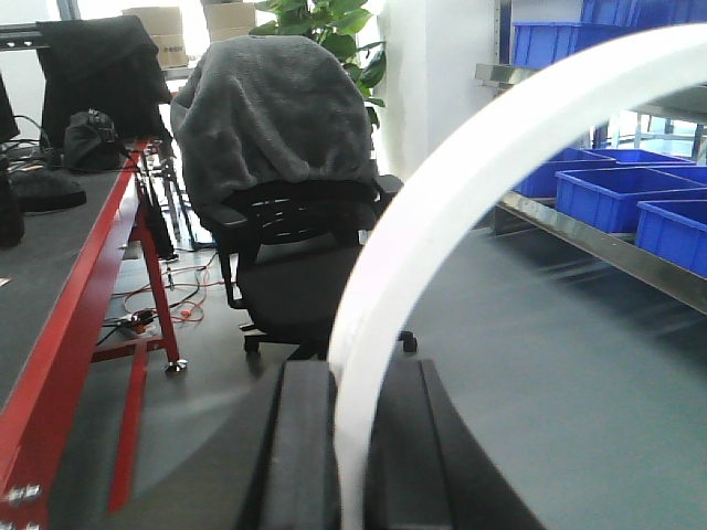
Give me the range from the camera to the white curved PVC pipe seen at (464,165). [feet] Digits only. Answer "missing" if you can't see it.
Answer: 0.3
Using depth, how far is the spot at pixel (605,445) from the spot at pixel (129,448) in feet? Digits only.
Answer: 4.2
